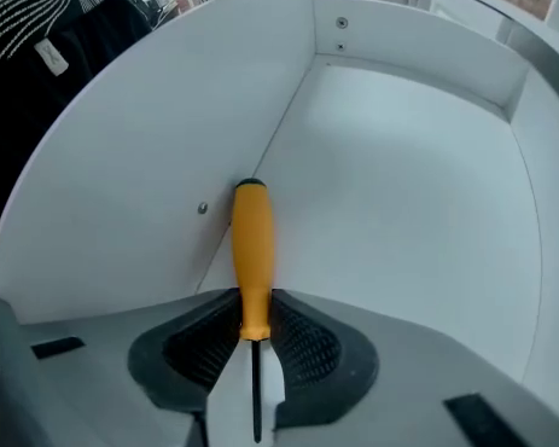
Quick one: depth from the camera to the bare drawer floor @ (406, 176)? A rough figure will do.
0.13 m

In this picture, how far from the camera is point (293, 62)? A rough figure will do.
0.14 m

